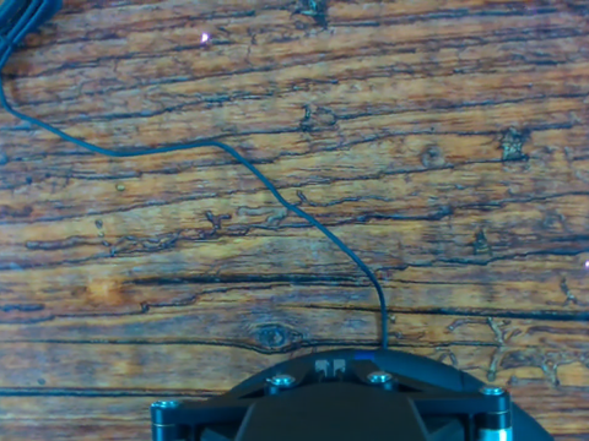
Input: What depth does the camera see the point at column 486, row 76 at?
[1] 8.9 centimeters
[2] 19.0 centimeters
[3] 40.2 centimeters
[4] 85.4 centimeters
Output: 3
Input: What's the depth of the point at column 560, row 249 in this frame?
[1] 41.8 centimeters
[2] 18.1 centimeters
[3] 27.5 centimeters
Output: 1
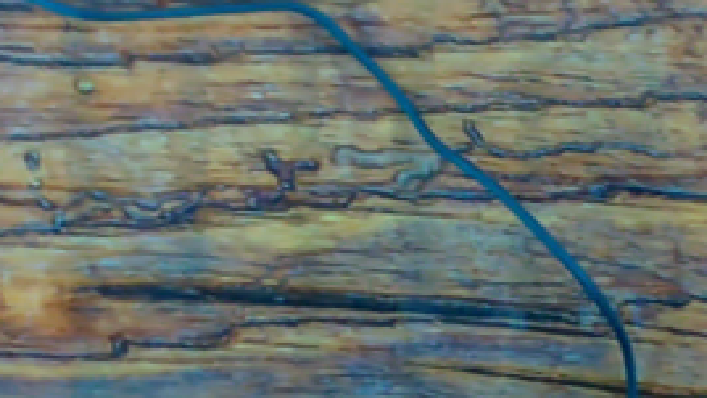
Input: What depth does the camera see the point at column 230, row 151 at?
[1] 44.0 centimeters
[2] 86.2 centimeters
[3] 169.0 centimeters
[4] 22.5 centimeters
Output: 1
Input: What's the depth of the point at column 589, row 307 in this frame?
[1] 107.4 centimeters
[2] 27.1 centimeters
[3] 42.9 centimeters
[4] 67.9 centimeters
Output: 3
